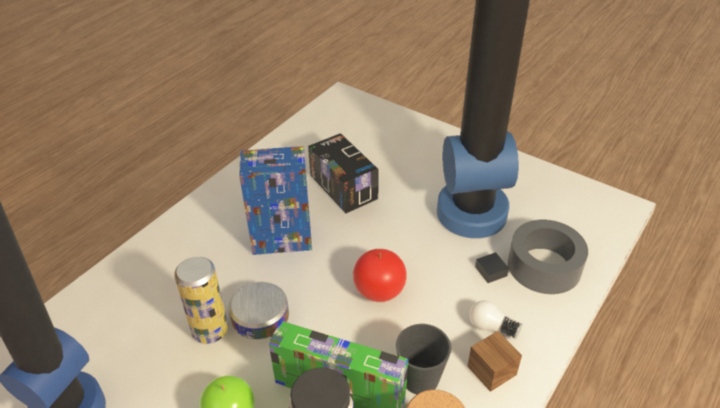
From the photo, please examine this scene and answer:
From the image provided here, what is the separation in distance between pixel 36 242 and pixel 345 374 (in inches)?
59.04

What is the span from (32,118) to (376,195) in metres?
1.81

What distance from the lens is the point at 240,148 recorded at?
7.597ft

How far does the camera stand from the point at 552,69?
105.29 inches

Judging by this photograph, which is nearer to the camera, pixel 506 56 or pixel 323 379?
pixel 323 379

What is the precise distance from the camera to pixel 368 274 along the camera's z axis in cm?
96.5

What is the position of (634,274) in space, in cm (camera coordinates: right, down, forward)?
(77.2, 19.9, 187.7)

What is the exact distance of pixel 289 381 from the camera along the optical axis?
89.1cm

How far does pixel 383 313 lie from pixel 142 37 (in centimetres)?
230.5

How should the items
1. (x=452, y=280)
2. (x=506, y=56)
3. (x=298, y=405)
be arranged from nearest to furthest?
(x=298, y=405), (x=506, y=56), (x=452, y=280)

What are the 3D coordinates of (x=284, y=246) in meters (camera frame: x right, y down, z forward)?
(-0.122, 0.068, 1.076)

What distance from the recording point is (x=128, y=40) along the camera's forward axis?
113.15 inches

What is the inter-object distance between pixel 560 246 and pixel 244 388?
0.54 m

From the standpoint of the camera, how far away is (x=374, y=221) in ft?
3.74

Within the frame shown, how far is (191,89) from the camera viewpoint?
258.8 cm

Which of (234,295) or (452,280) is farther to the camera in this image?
(452,280)

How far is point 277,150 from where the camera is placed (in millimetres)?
1013
